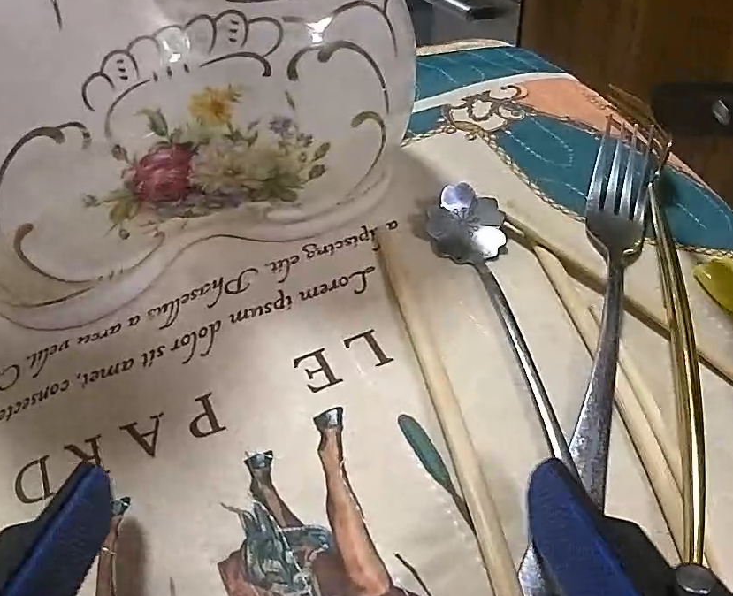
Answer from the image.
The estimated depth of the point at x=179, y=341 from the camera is 15.3 centimetres.
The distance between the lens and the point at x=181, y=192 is 14.8 centimetres.
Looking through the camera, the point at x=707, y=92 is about 13.4 centimetres away.
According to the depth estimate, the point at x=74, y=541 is 8.5 centimetres from the camera.
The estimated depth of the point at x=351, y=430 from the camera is 13.5 centimetres.
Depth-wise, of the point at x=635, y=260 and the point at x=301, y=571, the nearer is the point at x=301, y=571.
